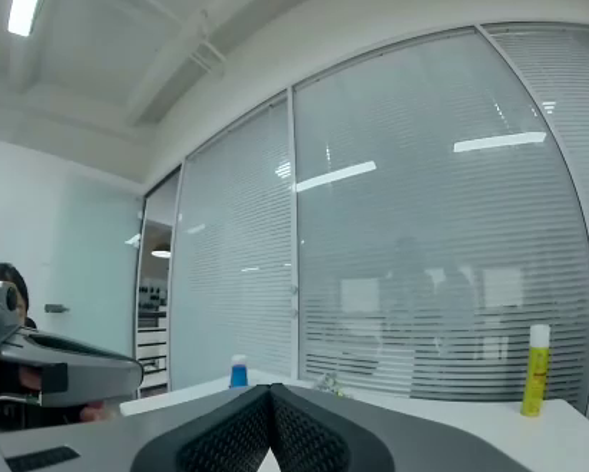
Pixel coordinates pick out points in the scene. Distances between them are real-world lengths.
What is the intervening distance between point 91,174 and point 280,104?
209.3 centimetres

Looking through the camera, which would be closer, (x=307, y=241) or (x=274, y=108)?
(x=307, y=241)

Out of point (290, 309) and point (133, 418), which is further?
point (290, 309)

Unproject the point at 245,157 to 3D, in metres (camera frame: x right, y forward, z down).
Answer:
(-0.291, 1.305, -0.489)

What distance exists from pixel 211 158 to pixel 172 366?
156.9cm

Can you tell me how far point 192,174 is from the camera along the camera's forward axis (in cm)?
163.8

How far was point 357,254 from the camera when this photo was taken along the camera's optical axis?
0.789m

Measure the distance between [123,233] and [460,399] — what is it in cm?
283.1

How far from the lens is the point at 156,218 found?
2244 millimetres

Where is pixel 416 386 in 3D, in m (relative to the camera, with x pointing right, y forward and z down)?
(0.408, 0.552, 0.467)

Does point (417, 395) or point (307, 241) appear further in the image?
point (307, 241)

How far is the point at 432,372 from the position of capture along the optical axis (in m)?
0.543

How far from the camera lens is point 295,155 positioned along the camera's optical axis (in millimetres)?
1069

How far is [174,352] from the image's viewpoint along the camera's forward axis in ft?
4.177

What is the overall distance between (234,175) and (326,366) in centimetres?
116.4

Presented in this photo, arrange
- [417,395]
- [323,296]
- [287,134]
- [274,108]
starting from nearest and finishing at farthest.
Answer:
[417,395]
[323,296]
[287,134]
[274,108]

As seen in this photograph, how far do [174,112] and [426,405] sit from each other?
128.03 inches

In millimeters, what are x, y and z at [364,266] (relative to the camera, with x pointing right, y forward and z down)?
(254, 762, 104)

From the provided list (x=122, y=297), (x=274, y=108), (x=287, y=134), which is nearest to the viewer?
(x=287, y=134)

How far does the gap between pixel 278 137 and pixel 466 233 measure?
39.30 inches

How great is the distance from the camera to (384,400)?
20.93 inches

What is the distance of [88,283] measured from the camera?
152.5 centimetres

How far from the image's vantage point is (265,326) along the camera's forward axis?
0.917 metres
